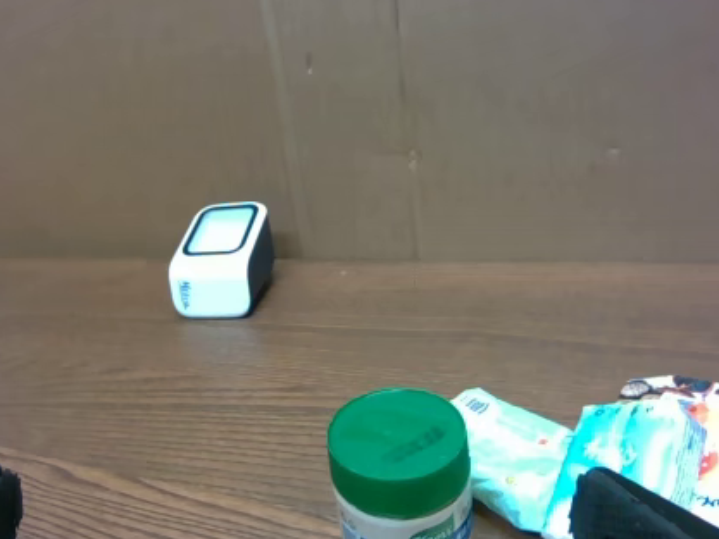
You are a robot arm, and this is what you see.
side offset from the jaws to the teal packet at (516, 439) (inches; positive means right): 4.7
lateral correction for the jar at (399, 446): right
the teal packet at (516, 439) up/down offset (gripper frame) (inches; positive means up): -5.7
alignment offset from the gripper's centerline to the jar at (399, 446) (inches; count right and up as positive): 1.6, -3.8
